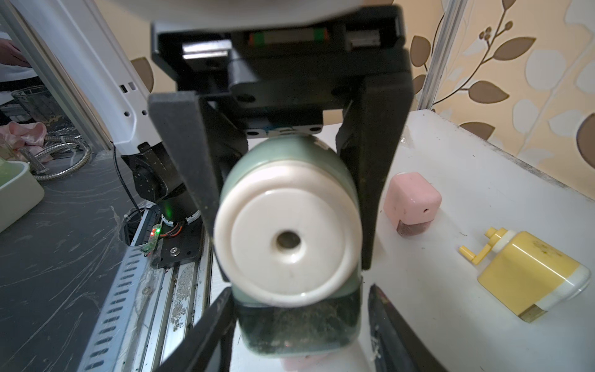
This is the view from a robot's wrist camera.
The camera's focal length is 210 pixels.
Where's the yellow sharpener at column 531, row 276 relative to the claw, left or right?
right
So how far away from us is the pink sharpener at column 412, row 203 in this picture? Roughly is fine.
0.31 meters
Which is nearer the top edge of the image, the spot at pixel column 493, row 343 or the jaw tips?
the jaw tips
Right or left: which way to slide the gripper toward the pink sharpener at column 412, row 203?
right
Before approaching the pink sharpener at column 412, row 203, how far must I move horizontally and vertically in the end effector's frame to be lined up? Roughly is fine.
0.16 meters right / 0.08 meters down
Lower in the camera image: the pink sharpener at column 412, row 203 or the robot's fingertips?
the robot's fingertips
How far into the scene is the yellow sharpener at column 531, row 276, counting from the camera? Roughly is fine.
0.23 meters
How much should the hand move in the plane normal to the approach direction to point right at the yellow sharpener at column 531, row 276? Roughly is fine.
0.26 meters right / 0.11 meters down
